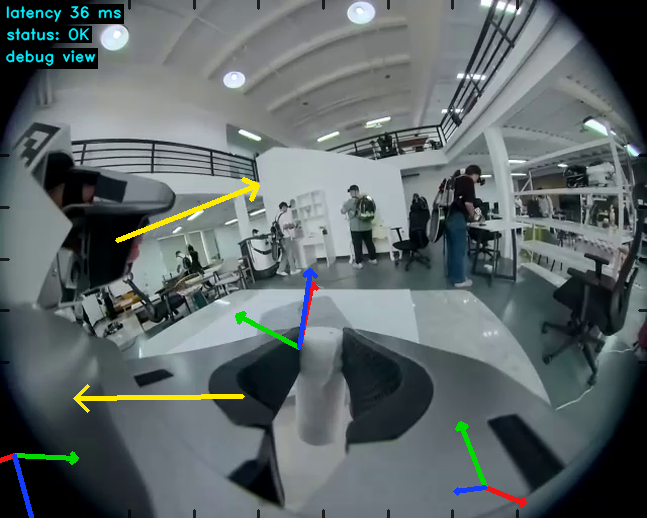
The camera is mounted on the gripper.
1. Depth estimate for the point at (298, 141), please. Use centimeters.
696 centimetres.
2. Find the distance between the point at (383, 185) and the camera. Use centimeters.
347 centimetres.
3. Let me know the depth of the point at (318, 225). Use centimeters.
430 centimetres.
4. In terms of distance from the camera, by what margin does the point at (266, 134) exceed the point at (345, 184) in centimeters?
129 centimetres.
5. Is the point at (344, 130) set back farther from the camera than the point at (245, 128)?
Yep.
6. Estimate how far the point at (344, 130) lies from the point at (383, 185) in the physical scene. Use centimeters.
606 centimetres.
